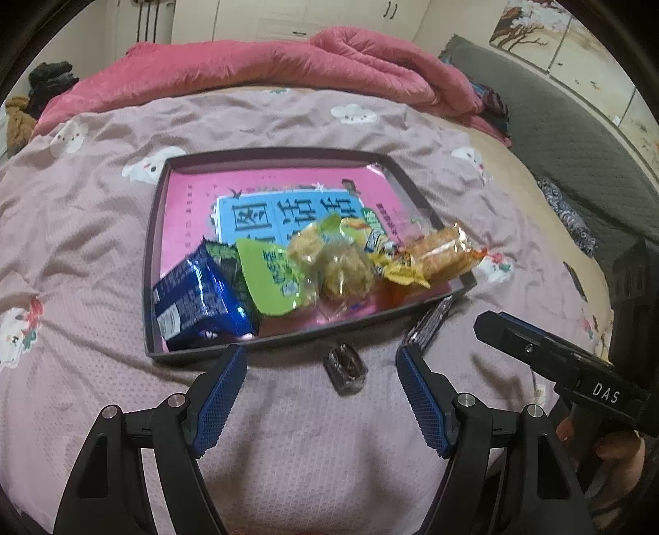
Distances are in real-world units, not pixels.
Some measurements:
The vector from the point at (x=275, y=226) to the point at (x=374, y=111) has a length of 391 mm.
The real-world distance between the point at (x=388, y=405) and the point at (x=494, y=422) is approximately 130 mm.
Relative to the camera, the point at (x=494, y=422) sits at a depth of 62 mm.
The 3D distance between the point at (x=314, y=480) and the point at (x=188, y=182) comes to 312 mm.
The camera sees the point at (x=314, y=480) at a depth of 138 mm.
